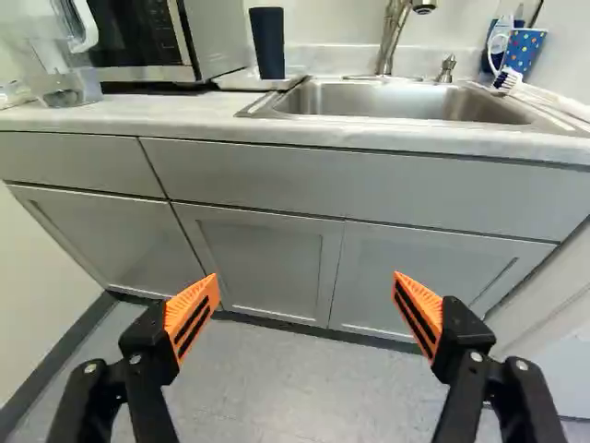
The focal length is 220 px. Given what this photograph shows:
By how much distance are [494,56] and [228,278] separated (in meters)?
1.158

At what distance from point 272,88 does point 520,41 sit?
70.8 centimetres

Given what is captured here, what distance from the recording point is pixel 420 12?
2.038ft

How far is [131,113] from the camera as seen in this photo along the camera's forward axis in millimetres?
467

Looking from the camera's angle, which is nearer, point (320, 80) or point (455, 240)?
point (455, 240)

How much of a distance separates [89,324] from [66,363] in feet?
0.545

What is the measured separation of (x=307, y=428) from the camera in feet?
2.480

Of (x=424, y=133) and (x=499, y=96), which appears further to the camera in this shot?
(x=499, y=96)

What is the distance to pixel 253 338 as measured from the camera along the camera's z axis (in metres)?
0.983

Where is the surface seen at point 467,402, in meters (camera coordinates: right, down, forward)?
(0.065, 0.069, 0.085)

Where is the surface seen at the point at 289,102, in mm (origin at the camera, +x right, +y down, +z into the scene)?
(-37, -330, 575)

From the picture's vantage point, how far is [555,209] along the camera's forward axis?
0.404 metres

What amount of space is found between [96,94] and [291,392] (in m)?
1.125

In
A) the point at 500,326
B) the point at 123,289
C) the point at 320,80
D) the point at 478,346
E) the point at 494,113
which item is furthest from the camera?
the point at 123,289

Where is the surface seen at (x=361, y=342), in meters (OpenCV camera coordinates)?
(0.256, 0.494, 0.962)

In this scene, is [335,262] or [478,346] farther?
[335,262]

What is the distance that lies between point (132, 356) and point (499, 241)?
0.628 m

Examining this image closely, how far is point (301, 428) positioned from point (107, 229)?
0.937 meters

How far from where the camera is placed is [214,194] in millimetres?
525

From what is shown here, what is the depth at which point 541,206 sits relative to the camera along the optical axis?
0.404 metres

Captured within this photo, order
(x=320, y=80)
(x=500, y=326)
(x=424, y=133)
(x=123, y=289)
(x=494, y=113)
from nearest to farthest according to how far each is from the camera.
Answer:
1. (x=424, y=133)
2. (x=494, y=113)
3. (x=500, y=326)
4. (x=320, y=80)
5. (x=123, y=289)

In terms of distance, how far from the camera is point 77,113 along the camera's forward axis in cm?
49.1

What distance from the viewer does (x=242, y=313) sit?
1.055 metres
